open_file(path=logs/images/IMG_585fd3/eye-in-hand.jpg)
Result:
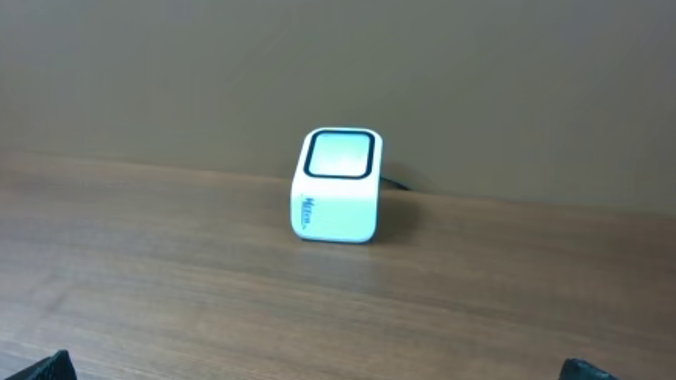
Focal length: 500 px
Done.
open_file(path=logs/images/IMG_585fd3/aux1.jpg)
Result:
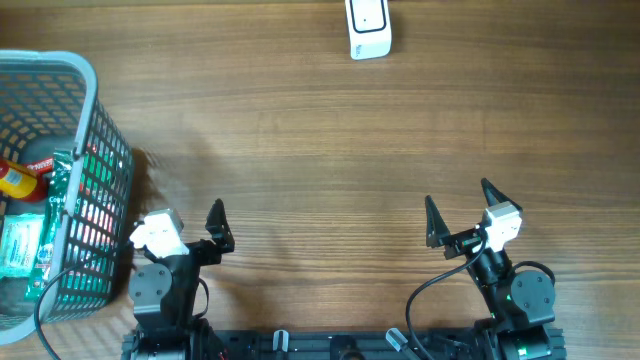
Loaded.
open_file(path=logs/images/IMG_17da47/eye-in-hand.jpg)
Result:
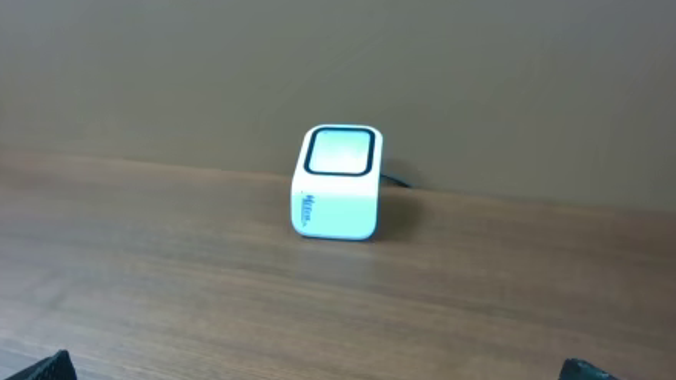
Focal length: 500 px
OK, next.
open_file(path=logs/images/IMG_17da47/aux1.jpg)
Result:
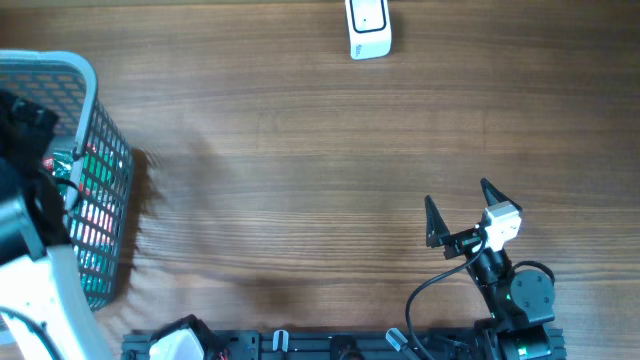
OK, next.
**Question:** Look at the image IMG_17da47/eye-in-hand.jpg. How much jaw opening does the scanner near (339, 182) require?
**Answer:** 90 millimetres.

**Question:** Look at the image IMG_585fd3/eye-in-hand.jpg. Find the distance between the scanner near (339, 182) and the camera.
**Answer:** 516 millimetres.

